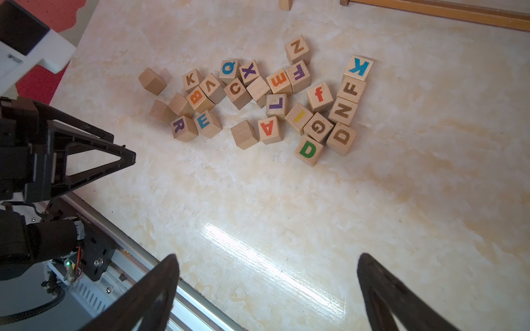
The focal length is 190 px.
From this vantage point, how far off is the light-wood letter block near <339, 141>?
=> The distance from the camera to the light-wood letter block near <339, 141> is 9.6 inches.
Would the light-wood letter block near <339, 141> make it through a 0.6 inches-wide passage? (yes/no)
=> No
